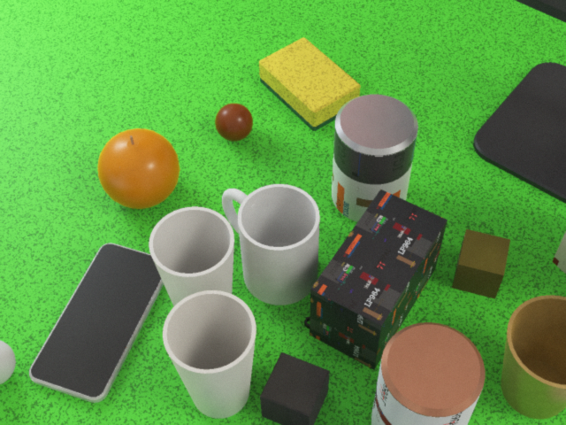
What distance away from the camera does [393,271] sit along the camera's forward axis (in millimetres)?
664

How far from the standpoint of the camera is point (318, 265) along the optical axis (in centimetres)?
76.3

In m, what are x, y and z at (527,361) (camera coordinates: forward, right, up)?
(0.696, 0.210, -0.128)

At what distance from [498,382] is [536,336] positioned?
51 mm

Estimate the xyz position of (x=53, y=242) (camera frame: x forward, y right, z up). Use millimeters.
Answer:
(784, -222, -29)

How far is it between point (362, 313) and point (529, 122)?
33.8 cm

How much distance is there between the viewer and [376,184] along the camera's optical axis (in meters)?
0.736

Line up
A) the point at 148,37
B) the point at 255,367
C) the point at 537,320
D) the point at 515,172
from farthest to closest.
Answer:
the point at 148,37 > the point at 515,172 > the point at 255,367 > the point at 537,320

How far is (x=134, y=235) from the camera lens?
2.583ft

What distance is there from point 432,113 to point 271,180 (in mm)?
195

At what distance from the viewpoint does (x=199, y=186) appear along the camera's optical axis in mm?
822

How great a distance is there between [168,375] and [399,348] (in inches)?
8.56

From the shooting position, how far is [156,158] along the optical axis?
0.759 m

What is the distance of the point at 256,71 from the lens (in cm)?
92.1

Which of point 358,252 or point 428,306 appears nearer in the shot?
point 358,252

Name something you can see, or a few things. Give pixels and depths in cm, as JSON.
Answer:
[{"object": "cube", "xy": [481, 264], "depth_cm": 71.3}]

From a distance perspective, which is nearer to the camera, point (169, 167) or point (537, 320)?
point (537, 320)

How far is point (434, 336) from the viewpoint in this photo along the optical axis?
593 mm
